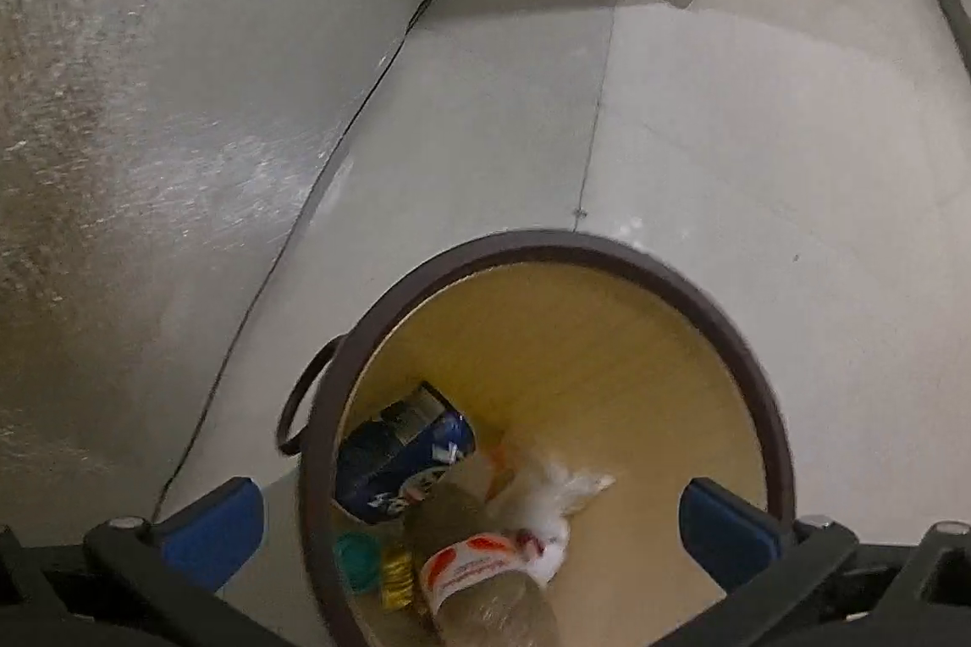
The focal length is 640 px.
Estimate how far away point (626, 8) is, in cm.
78.7
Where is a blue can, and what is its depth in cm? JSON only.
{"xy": [405, 463], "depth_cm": 41.0}
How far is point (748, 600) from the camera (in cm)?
7.2
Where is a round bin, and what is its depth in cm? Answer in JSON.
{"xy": [763, 398], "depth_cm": 31.0}
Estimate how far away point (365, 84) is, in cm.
52.3
